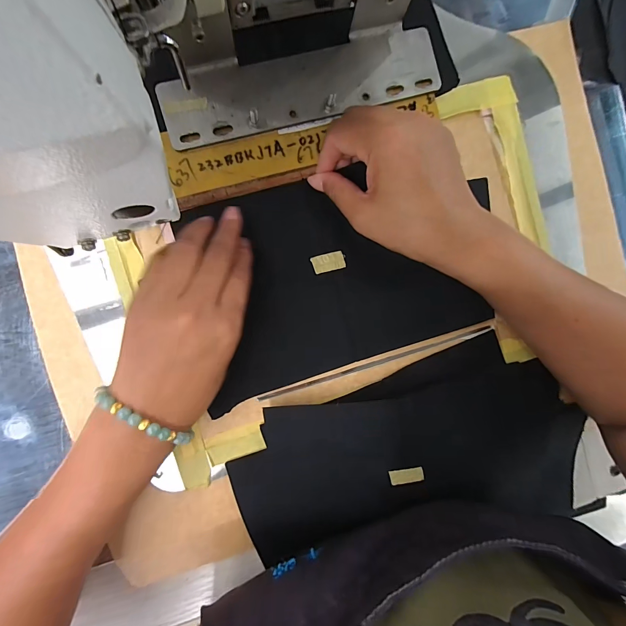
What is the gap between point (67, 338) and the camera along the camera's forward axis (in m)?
0.25

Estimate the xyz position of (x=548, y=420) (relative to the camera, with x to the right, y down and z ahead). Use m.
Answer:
(0.212, 0.097, 0.294)

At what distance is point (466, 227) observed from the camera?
8.20 inches

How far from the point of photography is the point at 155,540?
263 millimetres

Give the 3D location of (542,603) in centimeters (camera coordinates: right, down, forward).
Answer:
(11.7, 14.8, 16.6)

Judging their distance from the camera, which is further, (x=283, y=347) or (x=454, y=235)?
(x=283, y=347)

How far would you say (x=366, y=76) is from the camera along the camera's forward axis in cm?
26.0

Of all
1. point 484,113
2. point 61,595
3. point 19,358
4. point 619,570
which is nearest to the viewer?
point 619,570

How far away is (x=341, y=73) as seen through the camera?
25.6 cm

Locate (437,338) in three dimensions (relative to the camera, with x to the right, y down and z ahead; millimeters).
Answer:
(106, 22, 279)

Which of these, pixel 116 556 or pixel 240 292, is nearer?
pixel 240 292

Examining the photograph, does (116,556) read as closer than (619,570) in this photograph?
No

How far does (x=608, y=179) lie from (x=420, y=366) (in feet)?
0.79

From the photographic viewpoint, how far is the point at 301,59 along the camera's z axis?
0.25 metres

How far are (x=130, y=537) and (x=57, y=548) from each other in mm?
80

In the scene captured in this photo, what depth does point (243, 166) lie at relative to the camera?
0.25 meters

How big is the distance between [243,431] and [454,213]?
225 mm

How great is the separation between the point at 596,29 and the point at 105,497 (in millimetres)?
538

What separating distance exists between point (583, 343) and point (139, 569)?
375 millimetres

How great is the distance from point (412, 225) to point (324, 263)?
7.8 cm

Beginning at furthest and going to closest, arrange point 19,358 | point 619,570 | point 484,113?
point 484,113, point 19,358, point 619,570

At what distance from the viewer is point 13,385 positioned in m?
0.25

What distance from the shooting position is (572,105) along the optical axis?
0.29 meters
